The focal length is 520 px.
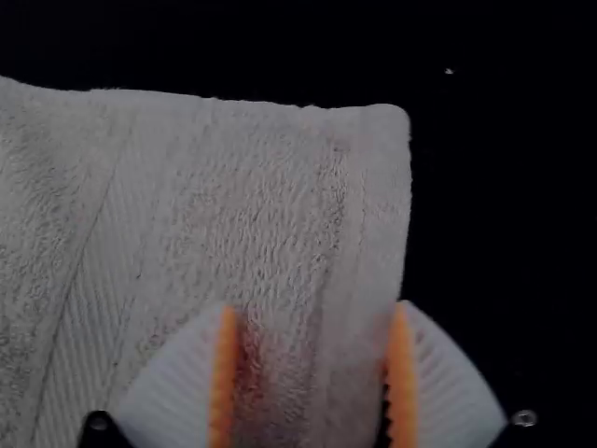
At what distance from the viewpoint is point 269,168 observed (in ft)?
0.447

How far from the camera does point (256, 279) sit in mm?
124

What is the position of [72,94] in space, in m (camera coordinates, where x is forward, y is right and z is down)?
(0.152, -0.079, -0.047)

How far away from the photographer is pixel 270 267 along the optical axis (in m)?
0.125

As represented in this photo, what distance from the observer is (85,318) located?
0.397 ft

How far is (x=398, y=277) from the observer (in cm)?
12.2

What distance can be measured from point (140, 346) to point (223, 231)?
36 millimetres

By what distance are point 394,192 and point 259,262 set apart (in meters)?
0.039

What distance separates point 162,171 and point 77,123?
3.9 centimetres

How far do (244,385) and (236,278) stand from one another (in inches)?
1.05

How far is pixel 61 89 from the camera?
6.15 inches

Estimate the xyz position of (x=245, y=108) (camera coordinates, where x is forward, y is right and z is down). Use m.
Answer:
(0.145, -0.017, -0.036)

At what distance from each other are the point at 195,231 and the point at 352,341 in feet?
0.159

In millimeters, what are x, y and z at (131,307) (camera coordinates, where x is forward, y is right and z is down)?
(122, -44, 19)

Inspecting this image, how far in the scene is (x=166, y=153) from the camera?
0.140 meters

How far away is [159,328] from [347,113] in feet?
0.256

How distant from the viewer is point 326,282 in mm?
123

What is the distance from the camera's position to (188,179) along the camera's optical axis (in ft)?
0.447
